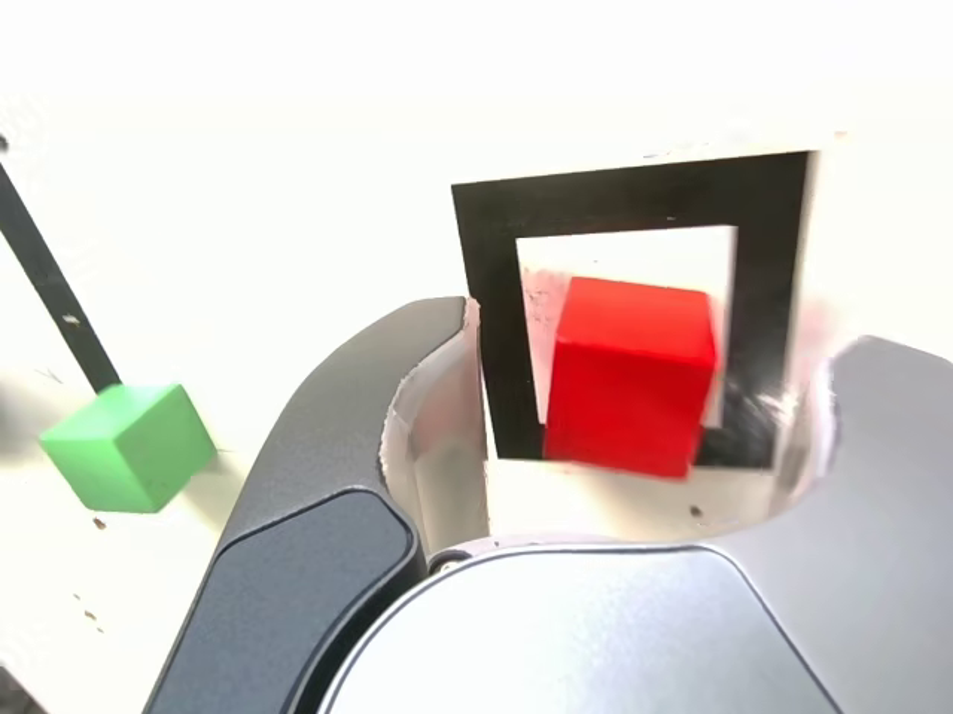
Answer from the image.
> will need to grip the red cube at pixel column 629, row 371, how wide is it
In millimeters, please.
39 millimeters
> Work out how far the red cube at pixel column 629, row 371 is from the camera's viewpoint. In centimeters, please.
14.7 centimeters
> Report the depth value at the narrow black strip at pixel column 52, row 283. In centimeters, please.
23.8 centimeters
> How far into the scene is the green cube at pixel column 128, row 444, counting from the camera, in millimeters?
224 millimeters
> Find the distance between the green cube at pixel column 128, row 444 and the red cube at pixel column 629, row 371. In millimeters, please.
192 millimeters
